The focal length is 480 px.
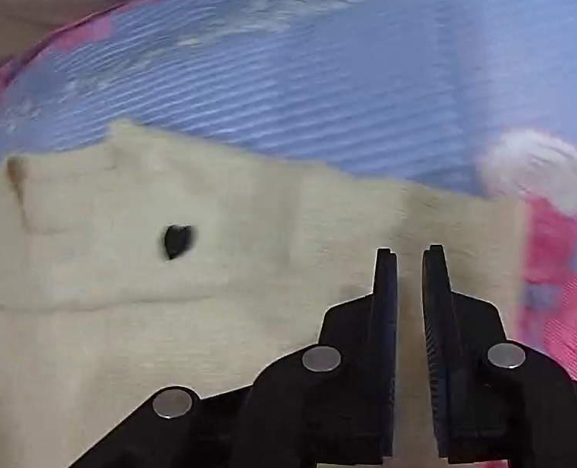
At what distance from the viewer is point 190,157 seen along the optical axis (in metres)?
0.228

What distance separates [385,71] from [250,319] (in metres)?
0.118

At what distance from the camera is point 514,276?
0.139m

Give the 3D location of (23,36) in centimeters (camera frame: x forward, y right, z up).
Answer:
(41.5, -29.0, 17.9)

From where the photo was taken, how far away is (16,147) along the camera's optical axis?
353 millimetres

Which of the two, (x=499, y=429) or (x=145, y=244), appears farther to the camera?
(x=145, y=244)

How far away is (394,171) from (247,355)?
0.091 meters

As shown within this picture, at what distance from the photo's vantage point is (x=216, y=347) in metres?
0.190

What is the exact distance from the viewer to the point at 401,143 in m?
0.180

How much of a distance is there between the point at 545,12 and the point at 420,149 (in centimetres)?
8.1

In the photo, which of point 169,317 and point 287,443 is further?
point 169,317

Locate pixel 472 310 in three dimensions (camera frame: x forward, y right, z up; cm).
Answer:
(10.0, 3.9, -1.8)

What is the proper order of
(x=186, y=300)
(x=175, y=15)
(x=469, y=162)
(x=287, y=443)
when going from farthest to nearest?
(x=175, y=15) → (x=186, y=300) → (x=469, y=162) → (x=287, y=443)

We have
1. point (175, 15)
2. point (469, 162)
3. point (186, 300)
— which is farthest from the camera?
point (175, 15)

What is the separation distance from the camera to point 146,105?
0.277 metres

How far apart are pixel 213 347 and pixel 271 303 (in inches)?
1.26

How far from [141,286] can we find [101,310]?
30mm

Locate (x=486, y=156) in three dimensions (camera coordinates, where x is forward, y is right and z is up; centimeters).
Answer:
(16.0, 7.1, 2.7)

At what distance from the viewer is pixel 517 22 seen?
0.550ft

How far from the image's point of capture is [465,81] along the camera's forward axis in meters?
0.173

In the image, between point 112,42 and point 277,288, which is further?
point 112,42

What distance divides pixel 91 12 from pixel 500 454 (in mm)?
434

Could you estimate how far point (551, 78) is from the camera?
0.504 ft
